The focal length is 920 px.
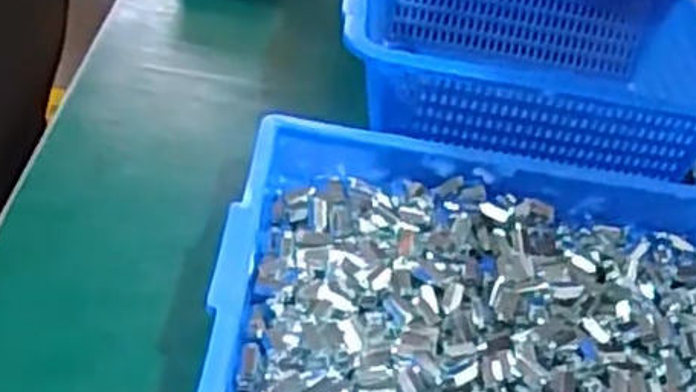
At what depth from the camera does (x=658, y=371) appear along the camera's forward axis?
0.521 m

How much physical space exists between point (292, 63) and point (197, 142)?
20.1 cm

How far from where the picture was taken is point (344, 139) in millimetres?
631

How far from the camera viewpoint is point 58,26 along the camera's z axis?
44.80 inches

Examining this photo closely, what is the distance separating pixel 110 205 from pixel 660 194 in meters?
0.368

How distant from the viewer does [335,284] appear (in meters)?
0.533

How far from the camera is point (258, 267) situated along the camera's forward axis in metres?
0.540

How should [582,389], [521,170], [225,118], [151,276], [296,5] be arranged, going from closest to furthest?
[582,389], [151,276], [521,170], [225,118], [296,5]

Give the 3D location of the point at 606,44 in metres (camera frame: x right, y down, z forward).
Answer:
(0.229, -0.134, 0.809)

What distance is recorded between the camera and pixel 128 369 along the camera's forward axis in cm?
49.2

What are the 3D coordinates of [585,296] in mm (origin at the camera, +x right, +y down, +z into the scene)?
(147, 62, 557)

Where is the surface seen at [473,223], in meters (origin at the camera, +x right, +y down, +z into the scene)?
(0.082, 0.018, 0.593)

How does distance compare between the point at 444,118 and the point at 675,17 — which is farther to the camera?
the point at 675,17

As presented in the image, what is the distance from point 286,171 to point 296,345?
0.541 ft

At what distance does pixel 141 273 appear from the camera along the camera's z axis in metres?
0.556

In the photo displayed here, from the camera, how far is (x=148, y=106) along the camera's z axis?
0.689m

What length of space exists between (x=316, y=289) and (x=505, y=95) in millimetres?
206

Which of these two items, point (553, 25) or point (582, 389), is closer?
point (582, 389)

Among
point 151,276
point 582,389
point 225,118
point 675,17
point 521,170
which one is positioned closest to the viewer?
point 582,389

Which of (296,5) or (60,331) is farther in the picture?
(296,5)

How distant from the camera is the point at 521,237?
59.0cm

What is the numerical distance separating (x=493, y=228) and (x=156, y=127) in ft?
0.823

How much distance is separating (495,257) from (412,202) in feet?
0.214
